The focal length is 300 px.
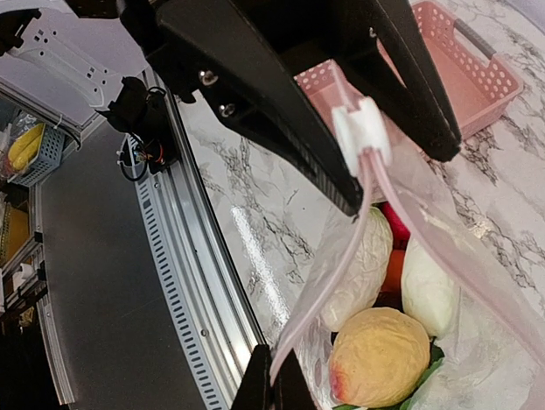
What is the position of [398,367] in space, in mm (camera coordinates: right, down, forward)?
(80, 102, 160)

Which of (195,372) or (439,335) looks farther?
(195,372)

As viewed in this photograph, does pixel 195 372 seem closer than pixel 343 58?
No

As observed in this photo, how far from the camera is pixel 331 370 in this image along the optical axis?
0.176 m

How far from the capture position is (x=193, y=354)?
0.419m

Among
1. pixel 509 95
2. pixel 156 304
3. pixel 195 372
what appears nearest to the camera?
pixel 509 95

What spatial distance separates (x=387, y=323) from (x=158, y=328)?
1.321 ft

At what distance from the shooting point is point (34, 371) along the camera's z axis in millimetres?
549

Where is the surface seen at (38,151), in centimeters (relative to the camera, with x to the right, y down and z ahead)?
(-61.5, -13.8, 61.8)

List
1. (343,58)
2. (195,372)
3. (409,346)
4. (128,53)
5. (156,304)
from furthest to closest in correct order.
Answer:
1. (128,53)
2. (156,304)
3. (195,372)
4. (409,346)
5. (343,58)

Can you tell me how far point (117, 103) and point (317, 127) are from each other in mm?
467

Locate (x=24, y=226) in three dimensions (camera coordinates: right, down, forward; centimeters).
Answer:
(-101.5, 9.1, 94.7)

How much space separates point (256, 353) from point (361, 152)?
0.223 feet

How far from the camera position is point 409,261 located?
8.76 inches

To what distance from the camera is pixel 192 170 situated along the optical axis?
0.510 m

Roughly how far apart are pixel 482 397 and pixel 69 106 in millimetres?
1006

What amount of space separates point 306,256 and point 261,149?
0.184 meters

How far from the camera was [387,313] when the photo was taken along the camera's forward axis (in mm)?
186

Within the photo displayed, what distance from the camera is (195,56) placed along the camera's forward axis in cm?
7.8

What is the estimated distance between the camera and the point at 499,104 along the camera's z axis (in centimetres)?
28.2

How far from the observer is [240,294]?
16.56 inches

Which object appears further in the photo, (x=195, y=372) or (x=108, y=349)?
(x=108, y=349)

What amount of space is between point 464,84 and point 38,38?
2.033ft
